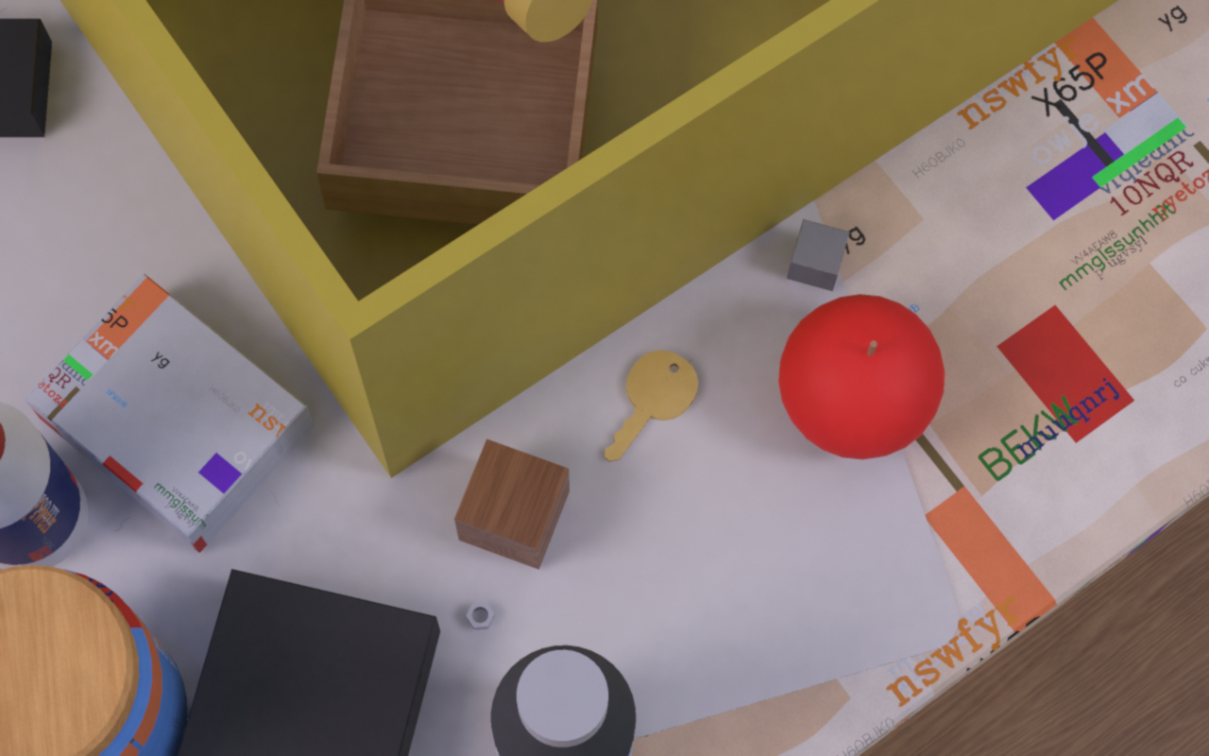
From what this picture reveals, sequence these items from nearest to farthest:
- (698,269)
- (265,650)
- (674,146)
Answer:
1. (674,146)
2. (265,650)
3. (698,269)

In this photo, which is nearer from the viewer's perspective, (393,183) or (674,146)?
(674,146)

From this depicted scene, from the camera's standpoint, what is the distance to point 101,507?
0.902 m

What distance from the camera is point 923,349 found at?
2.853ft

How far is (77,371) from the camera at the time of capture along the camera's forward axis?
2.920 ft

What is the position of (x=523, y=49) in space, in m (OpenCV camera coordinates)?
(-0.033, -0.135, 0.933)

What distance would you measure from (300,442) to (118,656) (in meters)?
0.155

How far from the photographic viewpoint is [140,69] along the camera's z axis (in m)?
0.838

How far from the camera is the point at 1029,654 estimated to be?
180.7cm

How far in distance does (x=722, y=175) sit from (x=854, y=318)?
0.259ft

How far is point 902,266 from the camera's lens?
939mm

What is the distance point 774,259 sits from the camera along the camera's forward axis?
938 millimetres

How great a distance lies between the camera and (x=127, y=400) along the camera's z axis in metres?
0.887

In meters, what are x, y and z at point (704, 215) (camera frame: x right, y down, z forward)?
(0.038, -0.062, 0.870)

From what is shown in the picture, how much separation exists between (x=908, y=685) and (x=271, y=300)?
296mm

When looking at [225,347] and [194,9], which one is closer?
[225,347]

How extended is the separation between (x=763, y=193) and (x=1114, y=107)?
0.173 meters
